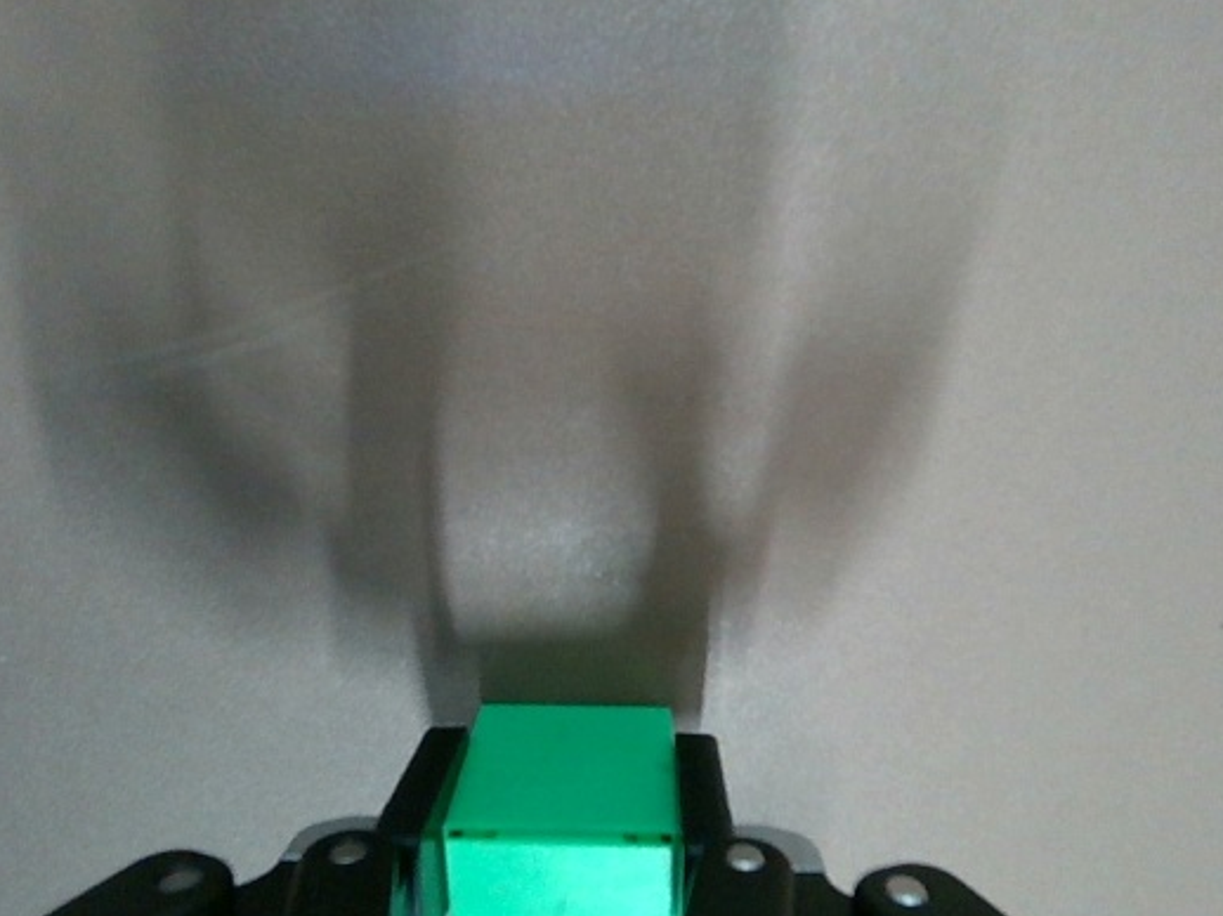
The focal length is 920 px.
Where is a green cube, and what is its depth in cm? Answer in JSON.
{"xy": [553, 884], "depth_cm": 12.2}
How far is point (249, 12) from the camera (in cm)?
12.2
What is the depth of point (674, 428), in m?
0.147
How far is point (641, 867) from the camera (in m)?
0.122
